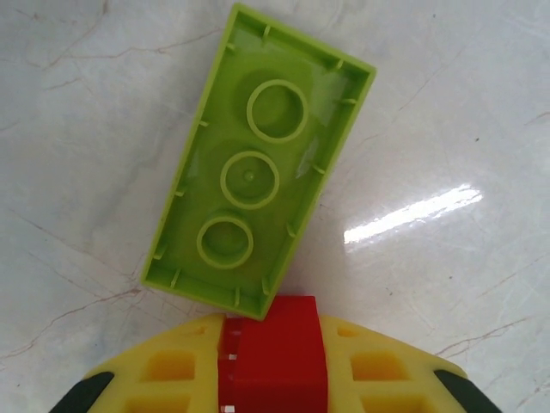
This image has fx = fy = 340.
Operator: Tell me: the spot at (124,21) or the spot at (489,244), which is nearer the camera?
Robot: the spot at (124,21)
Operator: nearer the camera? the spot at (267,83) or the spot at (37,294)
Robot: the spot at (267,83)
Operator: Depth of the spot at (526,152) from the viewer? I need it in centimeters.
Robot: approx. 9.1 cm
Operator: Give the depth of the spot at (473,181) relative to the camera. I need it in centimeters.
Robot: approx. 9.2 cm
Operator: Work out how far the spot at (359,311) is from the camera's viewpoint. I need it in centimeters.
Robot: approx. 10.2 cm
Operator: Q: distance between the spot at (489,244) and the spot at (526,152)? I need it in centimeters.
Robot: approx. 2.7 cm
